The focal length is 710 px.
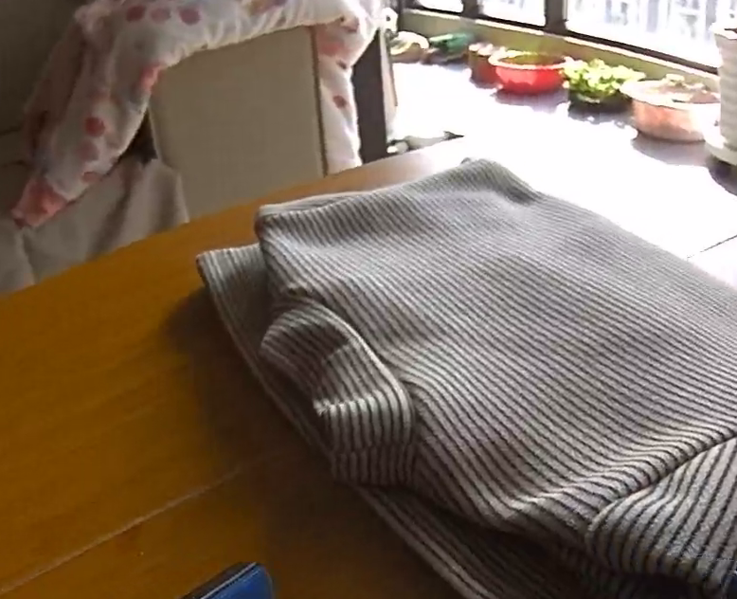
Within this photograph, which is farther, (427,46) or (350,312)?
(427,46)

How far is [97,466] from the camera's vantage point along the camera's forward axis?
28.6 cm

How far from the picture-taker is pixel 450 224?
357 millimetres

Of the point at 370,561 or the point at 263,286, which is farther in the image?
the point at 263,286

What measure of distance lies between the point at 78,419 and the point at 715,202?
42.6cm

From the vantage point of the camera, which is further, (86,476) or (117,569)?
(86,476)

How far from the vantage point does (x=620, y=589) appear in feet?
0.567

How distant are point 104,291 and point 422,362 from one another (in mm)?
252

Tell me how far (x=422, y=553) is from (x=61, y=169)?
76.0 centimetres

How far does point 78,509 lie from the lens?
0.869ft

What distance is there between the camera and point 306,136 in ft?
3.212

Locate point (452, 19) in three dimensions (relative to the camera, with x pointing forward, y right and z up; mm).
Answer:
(3545, 389, 1489)

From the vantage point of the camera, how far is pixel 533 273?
303mm

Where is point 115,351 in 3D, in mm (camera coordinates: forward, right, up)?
(364, -137, -24)

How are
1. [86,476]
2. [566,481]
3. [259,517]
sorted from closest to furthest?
[566,481]
[259,517]
[86,476]

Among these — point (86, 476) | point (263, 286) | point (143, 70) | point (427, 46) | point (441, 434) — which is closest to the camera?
point (441, 434)

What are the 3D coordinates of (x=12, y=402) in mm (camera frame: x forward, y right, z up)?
(336, -188, -46)

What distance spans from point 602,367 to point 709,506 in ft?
0.248

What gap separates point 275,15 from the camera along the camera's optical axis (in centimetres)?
83.9

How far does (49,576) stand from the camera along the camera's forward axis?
0.235 meters

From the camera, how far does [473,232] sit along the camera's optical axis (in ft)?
1.138

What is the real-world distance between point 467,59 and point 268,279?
311.2cm

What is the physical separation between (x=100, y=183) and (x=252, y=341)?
621 millimetres
